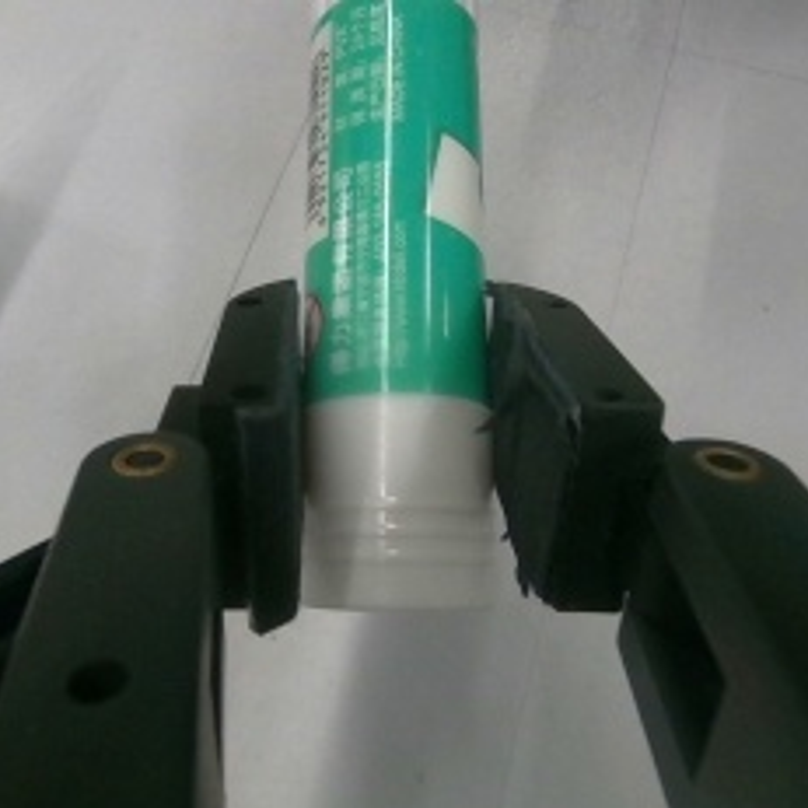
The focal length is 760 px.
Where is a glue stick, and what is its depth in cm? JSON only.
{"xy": [397, 309], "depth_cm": 8.6}
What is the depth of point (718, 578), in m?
0.064
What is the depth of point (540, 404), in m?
0.083
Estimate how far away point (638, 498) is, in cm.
7.9
